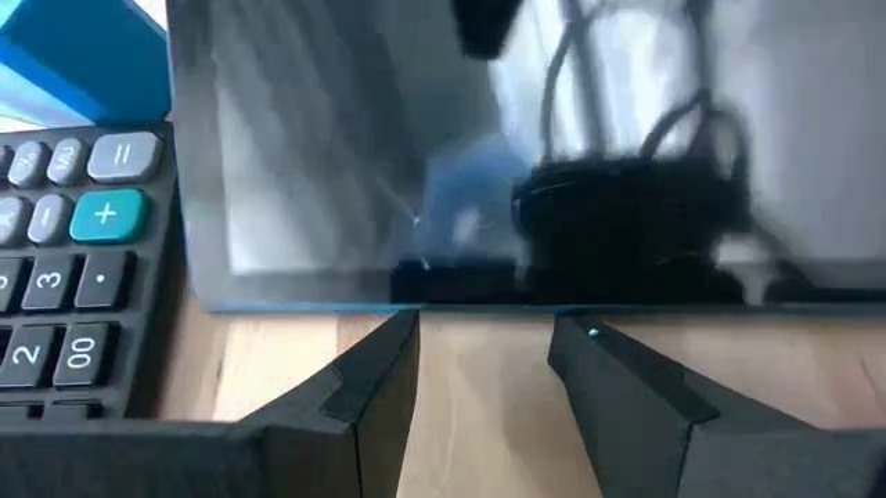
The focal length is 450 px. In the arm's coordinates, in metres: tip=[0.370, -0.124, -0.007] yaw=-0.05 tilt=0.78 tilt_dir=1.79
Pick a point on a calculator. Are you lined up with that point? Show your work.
Calculator: at (90, 226)
Where the gripper would land, going straight down: (490, 334)
Gap right in the image ≈ -0.120 m
Gap up in the image ≈ 0.036 m
Image right, in the arm's axes = (cos(yaw), sin(yaw)) = (cos(-0.05), sin(-0.05)) = (0.999, -0.050)
Image up, in the arm's axes = (-sin(yaw), cos(yaw)) = (0.050, 0.999)
Move = gap right × image right + gap up × image up = -0.120 × (0.999, -0.050) + 0.036 × (0.050, 0.999) = (-0.118, 0.042) m
New position = tip + move = (0.370, -0.124) + (-0.118, 0.042) = (0.252, -0.082) m
Length of the move = √((-0.118)² + 0.042²) = 0.125 m
Lined up (within 0.02 m)? 0.125 ≥ 0.02, so no
